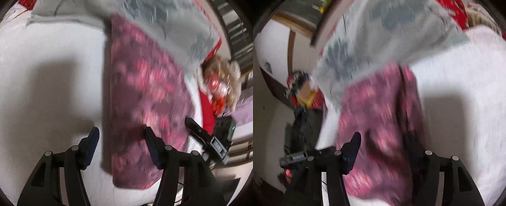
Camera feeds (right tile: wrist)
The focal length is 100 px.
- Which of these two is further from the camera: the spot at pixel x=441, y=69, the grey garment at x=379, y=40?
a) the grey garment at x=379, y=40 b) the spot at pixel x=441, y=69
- a
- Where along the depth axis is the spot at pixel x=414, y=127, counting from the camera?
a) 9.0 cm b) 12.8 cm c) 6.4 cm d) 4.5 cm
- b
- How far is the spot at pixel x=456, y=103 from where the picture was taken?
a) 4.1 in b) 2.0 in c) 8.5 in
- a
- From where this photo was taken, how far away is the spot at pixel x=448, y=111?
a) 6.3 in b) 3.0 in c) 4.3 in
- c
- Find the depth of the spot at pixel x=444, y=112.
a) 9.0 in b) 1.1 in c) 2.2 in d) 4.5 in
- d
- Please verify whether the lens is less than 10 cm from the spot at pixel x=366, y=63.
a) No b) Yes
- a
